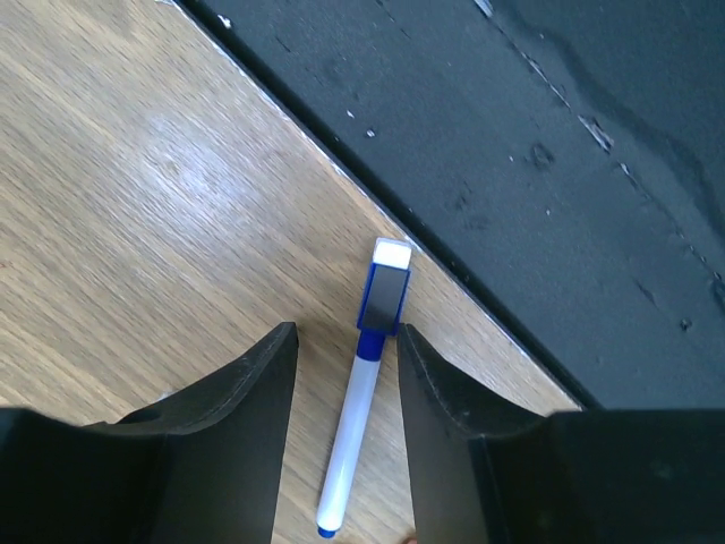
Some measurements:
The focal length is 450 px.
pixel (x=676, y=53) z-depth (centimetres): 14.0
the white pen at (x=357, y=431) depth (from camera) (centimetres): 15.8
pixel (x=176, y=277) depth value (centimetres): 15.1
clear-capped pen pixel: No clear-capped pen in this image.
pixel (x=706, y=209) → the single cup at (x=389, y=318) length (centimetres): No single cup in this image.
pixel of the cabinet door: Not in the image.
